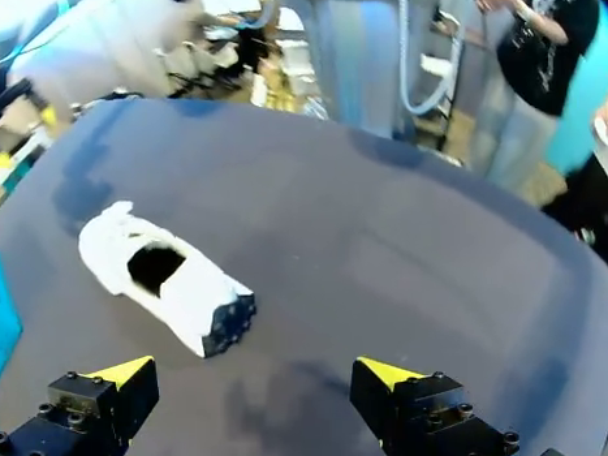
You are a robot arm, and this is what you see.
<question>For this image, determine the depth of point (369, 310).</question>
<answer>28.6 cm.</answer>
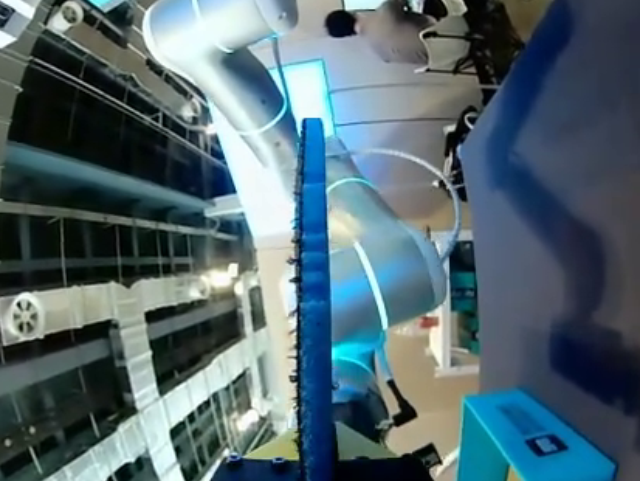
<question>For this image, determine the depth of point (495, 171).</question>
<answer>69.0 cm.</answer>
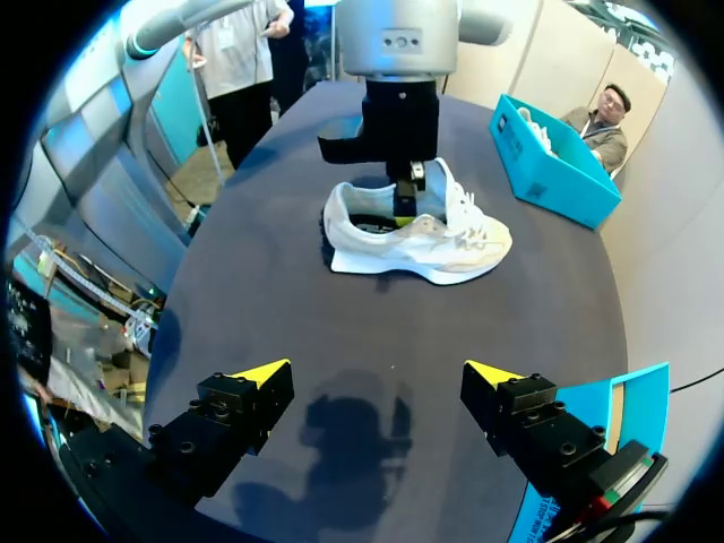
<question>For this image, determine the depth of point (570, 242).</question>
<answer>41.9 cm.</answer>
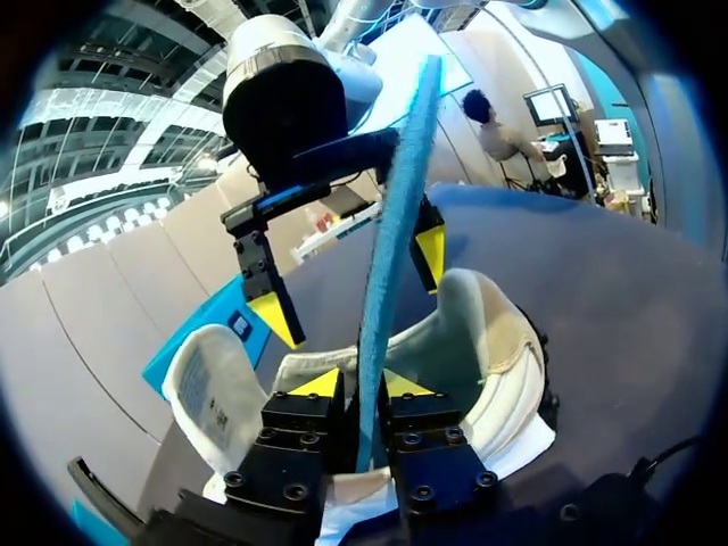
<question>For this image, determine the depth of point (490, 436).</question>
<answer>6.9 cm.</answer>
